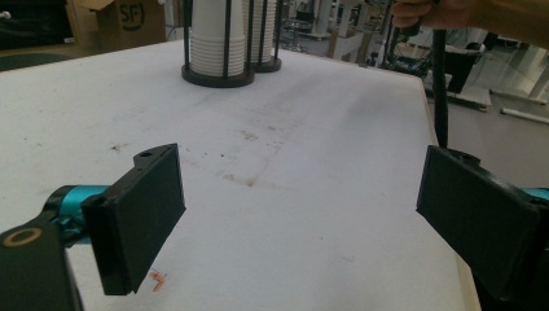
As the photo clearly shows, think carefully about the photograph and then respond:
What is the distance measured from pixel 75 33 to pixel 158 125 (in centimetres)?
270.6

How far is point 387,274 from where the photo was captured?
0.511 feet

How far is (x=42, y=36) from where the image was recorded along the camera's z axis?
2146mm

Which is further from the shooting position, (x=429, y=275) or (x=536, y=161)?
(x=536, y=161)

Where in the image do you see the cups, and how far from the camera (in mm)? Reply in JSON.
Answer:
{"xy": [214, 34], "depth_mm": 358}

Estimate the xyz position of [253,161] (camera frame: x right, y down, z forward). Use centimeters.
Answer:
(-1.8, 0.5, 23.8)

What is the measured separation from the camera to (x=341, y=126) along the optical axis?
31.9 centimetres

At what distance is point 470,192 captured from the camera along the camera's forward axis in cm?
7.6

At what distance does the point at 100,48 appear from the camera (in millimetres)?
2449

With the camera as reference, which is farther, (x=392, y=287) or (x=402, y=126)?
(x=402, y=126)

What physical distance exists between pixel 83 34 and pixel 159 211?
2921 millimetres

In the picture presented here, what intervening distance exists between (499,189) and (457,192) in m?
0.014

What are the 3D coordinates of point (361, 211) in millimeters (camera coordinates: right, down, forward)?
(61, 40, 198)

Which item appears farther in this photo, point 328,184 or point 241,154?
point 241,154

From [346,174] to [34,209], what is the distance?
0.710 ft

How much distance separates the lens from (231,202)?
19.1 cm

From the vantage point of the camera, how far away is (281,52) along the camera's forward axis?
0.625m

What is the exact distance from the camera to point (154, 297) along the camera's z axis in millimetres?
130
